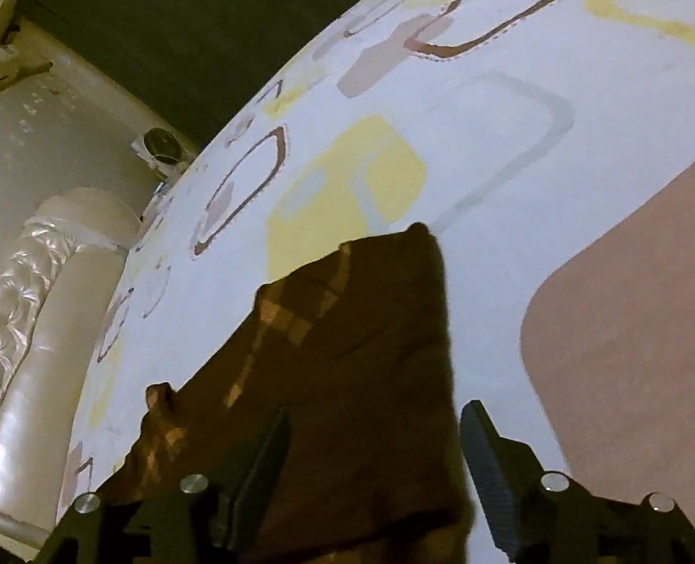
Q: which of the sheet at column 501, row 119 and the surface at column 264, row 45 does the camera see from farther away
Reply in plain English.
A: Of the sheet at column 501, row 119 and the surface at column 264, row 45, the one farther from the camera is the surface at column 264, row 45.
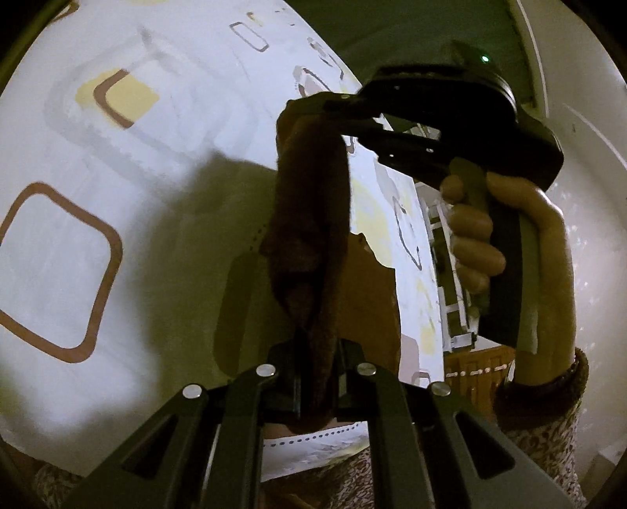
Q: which of the surface at column 304, row 454 and the white sheet at column 117, row 195 does the camera see from farther away
Reply in plain English.
A: Of the surface at column 304, row 454 and the white sheet at column 117, row 195, the one farther from the camera is the surface at column 304, row 454.
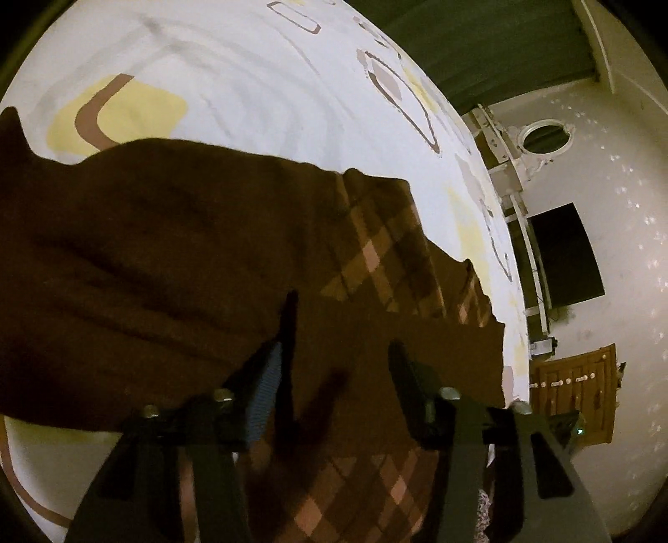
Q: which of the surface at column 426, row 135 and the cloth at column 146, row 259 does the camera see from farther away
Reply in plain English.
A: Of the surface at column 426, row 135 and the cloth at column 146, row 259, the one farther from the camera is the surface at column 426, row 135.
